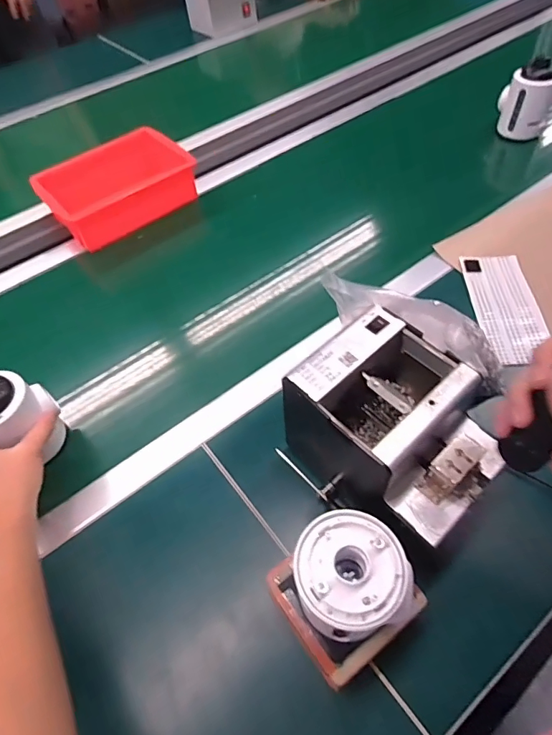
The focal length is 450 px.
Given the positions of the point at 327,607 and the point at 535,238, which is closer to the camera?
the point at 327,607

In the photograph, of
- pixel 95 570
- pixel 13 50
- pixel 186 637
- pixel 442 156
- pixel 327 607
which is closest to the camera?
pixel 327 607

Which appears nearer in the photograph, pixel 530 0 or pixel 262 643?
pixel 262 643

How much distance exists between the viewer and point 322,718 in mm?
378

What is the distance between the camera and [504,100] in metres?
0.83

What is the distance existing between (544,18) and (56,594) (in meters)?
1.77

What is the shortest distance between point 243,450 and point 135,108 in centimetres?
112.8

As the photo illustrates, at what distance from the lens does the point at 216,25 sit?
4.179 ft

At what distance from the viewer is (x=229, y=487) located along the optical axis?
0.50 metres

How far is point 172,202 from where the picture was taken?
808mm

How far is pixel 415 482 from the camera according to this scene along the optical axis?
404 mm

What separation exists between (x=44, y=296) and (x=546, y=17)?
1.58m

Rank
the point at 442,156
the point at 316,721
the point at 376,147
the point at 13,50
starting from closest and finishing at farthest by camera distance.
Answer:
the point at 316,721 → the point at 442,156 → the point at 376,147 → the point at 13,50

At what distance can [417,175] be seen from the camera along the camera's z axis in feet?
3.62

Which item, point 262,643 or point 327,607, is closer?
point 327,607

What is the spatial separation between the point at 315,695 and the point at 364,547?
16.3 cm

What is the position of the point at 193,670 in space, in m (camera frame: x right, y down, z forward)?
(-0.074, 0.273, 0.409)

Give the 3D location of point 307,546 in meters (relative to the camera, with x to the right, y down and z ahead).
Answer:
(0.023, 0.132, 0.333)

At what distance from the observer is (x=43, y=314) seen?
1.14 metres

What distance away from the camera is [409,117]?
41.53 inches

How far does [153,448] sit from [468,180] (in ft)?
2.94

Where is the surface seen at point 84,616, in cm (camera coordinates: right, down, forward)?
(-19.4, 25.1, 45.7)
